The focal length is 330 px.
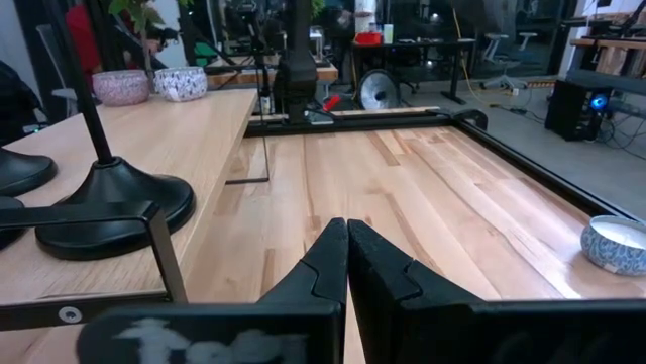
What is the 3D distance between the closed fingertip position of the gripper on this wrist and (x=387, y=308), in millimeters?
44

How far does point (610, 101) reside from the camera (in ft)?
9.520

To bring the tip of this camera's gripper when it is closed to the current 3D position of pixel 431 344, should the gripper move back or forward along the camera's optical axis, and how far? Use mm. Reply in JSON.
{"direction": "back", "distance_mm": 61}

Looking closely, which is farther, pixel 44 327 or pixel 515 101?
pixel 515 101

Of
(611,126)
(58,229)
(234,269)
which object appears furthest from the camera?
(611,126)

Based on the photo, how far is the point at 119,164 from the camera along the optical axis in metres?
0.150

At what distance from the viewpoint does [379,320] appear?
72mm

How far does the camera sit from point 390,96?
11.436 ft

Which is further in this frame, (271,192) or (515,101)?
(515,101)

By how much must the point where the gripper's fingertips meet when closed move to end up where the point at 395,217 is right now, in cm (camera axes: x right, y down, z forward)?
(8.4, 2.9, 31.3)

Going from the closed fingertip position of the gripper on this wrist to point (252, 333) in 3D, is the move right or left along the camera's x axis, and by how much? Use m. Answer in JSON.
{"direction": "left", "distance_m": 0.017}

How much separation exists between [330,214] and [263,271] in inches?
5.06

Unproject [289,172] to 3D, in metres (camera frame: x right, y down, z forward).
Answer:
(-0.056, -0.015, 0.560)

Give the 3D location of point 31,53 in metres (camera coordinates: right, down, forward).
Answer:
(-2.709, -1.196, 3.025)

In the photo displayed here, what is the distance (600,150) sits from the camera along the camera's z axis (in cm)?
279.7

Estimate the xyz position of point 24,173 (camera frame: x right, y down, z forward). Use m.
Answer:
(-0.182, -0.005, 0.198)

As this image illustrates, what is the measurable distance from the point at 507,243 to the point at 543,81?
17.072 ft

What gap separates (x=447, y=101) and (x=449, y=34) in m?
0.837

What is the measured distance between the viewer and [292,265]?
0.347m

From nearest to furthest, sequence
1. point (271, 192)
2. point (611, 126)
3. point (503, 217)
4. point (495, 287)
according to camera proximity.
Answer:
point (495, 287) < point (503, 217) < point (271, 192) < point (611, 126)

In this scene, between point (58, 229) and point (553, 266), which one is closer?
point (58, 229)

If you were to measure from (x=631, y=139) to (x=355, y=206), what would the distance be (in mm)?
3673

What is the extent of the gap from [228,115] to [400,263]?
1.036ft

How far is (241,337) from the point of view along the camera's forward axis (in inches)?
1.29

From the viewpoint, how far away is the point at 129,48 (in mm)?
640

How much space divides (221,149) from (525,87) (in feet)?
17.580

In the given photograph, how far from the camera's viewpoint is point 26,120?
0.707 metres
